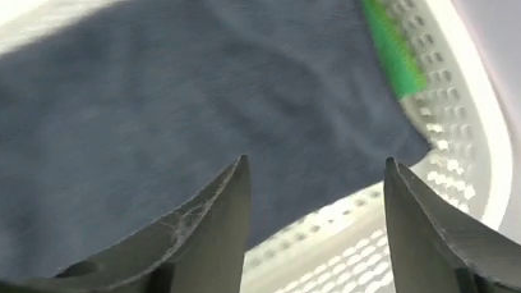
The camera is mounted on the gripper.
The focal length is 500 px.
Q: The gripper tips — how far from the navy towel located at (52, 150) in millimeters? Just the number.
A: 222
